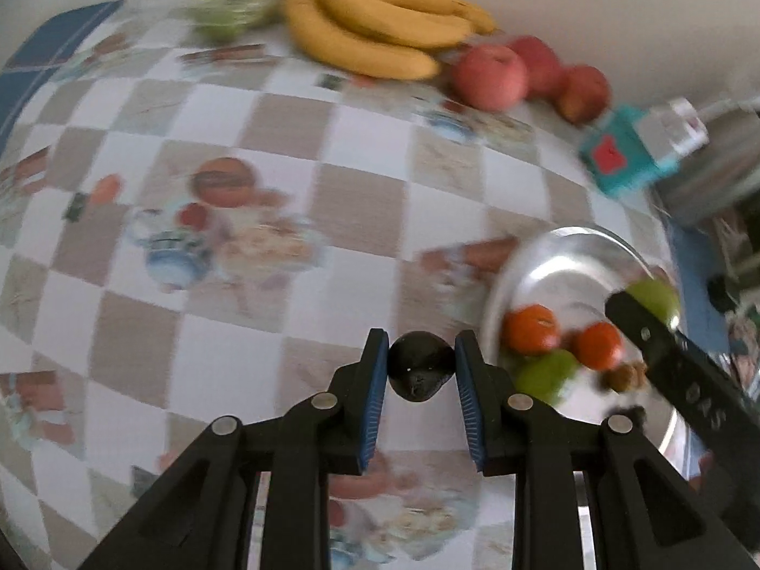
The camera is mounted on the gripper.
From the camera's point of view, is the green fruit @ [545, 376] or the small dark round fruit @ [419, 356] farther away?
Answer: The more distant is the green fruit.
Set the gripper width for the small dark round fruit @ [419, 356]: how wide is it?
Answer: 2.5 cm, roughly.
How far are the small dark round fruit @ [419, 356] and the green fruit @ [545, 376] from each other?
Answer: 11.9 cm or so.
